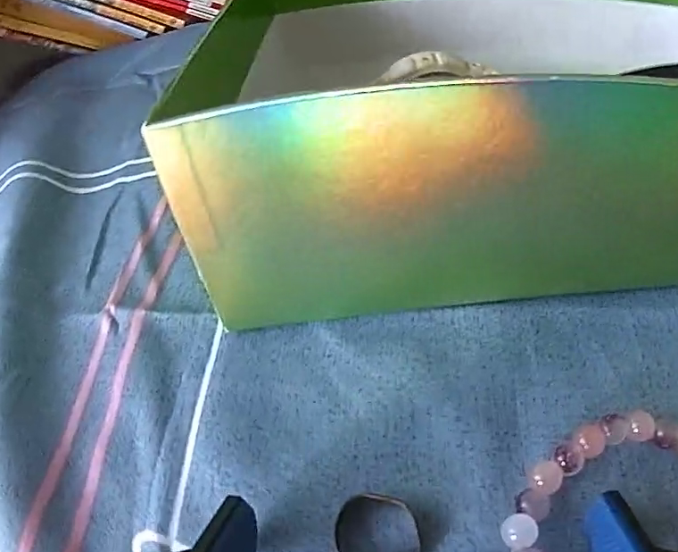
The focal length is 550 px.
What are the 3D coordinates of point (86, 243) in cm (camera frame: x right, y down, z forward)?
(-11.1, -1.7, 22.4)

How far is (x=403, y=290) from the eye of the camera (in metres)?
0.155

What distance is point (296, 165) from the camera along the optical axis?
0.126 meters

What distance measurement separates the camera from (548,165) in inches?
4.89

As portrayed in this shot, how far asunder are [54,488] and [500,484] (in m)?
0.126

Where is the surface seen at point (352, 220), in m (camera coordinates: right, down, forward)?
(0.003, -0.014, 0.138)

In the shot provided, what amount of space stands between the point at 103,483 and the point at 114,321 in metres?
0.063

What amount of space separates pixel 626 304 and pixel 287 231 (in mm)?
104

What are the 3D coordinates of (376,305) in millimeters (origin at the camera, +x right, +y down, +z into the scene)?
(11, 9, 160)

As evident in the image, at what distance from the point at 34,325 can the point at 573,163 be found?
0.629 ft

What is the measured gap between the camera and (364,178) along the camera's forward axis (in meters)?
0.128

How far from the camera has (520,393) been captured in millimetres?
137

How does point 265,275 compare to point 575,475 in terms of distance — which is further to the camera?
point 265,275

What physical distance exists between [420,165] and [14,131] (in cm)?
35.7

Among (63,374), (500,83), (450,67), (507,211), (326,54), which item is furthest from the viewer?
(326,54)

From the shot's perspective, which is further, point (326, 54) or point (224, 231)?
point (326, 54)

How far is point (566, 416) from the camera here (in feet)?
0.427

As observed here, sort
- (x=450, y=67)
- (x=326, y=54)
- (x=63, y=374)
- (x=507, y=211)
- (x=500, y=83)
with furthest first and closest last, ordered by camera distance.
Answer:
(x=326, y=54) → (x=450, y=67) → (x=63, y=374) → (x=507, y=211) → (x=500, y=83)

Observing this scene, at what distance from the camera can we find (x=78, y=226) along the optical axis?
236 millimetres

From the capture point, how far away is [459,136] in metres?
0.120

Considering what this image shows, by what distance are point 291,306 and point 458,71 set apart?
0.373ft

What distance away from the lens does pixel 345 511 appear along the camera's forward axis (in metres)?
0.122

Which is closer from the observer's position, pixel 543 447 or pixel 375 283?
pixel 543 447
